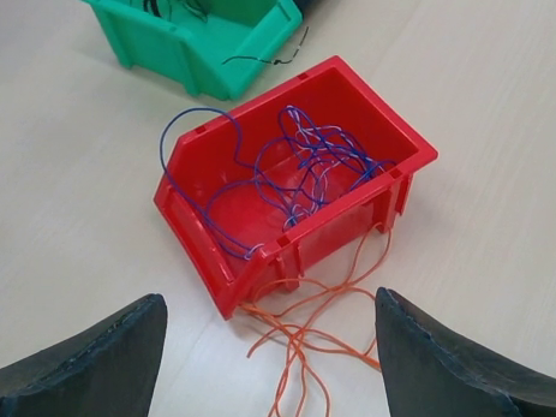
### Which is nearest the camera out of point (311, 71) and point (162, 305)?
point (162, 305)

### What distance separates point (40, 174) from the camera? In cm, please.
44.5

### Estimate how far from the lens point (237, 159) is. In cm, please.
39.0

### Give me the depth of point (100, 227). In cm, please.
40.8

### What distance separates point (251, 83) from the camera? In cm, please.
47.8

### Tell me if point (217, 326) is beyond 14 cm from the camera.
yes

